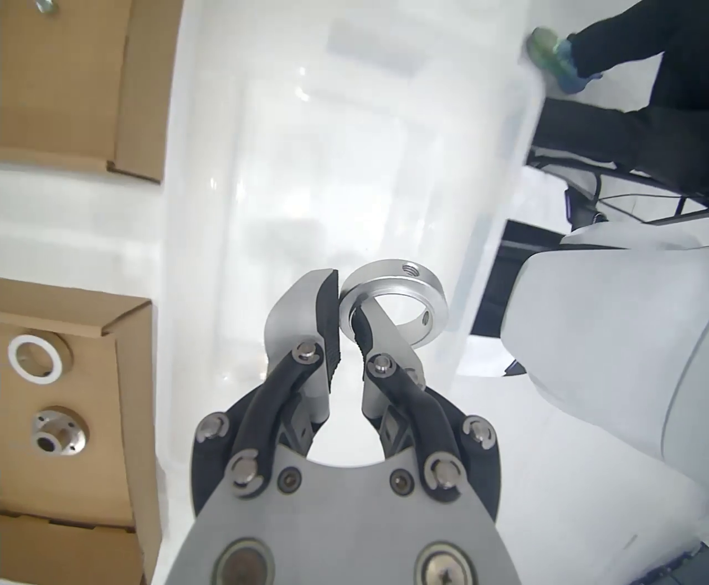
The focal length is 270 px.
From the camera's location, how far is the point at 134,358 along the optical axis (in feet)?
0.669

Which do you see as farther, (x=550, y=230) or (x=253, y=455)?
(x=550, y=230)

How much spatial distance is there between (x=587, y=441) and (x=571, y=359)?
1.847 metres

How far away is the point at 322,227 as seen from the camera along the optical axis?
24.0 cm

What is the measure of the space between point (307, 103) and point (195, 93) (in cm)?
8.7

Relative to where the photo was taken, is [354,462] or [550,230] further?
[550,230]

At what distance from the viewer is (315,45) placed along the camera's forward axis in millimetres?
201

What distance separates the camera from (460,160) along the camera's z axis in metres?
0.247

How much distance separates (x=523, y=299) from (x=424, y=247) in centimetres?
18.0

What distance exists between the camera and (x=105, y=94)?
0.135 metres

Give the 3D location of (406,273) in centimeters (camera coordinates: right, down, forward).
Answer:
(2.5, -0.9, 10.9)

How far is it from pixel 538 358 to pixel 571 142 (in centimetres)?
74.4

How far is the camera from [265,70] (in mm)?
200

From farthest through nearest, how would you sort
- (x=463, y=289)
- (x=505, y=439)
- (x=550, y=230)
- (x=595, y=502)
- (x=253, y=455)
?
1. (x=595, y=502)
2. (x=505, y=439)
3. (x=550, y=230)
4. (x=463, y=289)
5. (x=253, y=455)

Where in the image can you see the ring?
(388, 275)

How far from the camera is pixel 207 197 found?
0.217 metres

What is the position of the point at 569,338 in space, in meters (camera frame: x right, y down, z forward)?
(0.240, 0.045, 0.275)

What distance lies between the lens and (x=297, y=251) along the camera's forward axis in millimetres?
241
